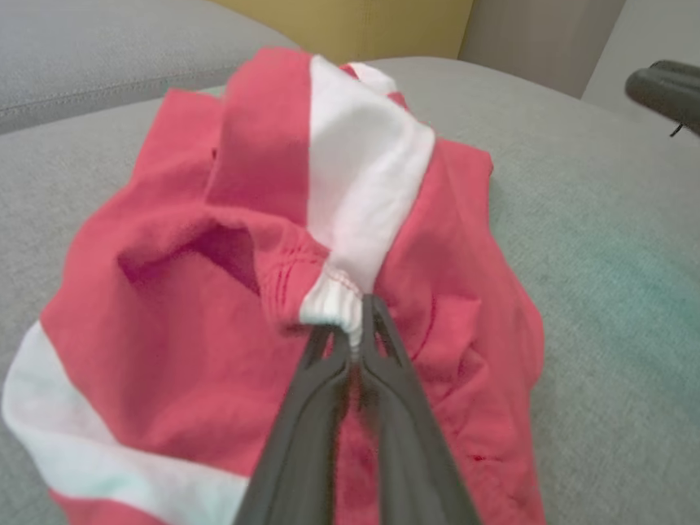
the spot at pixel (348, 250) distance to camera: 0.108 m
estimated 3D distance, the spot at pixel (348, 250) to the spot at pixel (617, 161): 0.317 m
the spot at pixel (617, 161) depth (from camera): 0.322 m
